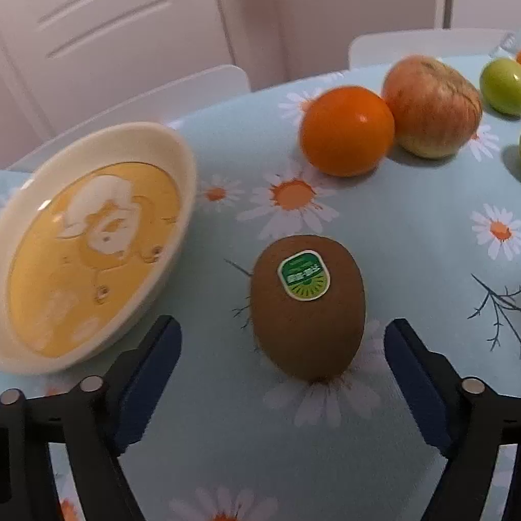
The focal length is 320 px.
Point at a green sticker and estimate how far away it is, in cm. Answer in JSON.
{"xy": [305, 274], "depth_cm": 11.9}
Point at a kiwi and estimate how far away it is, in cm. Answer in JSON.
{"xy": [307, 316], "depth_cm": 11.1}
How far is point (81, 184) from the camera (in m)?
0.225
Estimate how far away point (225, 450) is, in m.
0.114
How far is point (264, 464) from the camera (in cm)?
10.8
